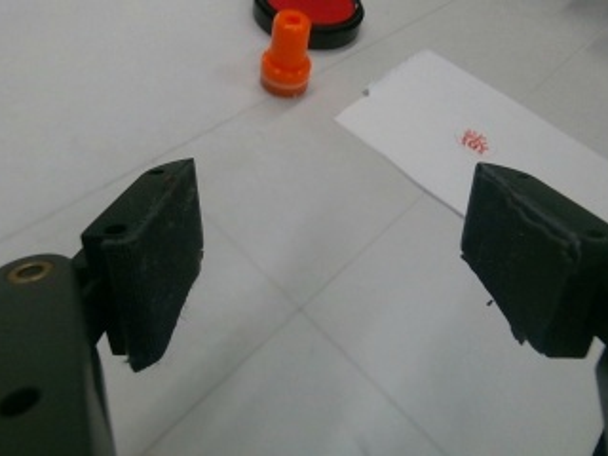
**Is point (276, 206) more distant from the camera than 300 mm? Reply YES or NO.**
NO

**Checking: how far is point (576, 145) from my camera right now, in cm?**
23.5 cm or so.

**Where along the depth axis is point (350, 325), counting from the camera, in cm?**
Its depth is about 15.2 cm.

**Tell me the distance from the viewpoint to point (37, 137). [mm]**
It's about 174 mm away.

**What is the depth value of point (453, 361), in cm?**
I'd say 15.1 cm.

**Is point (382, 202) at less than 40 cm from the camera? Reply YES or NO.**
YES

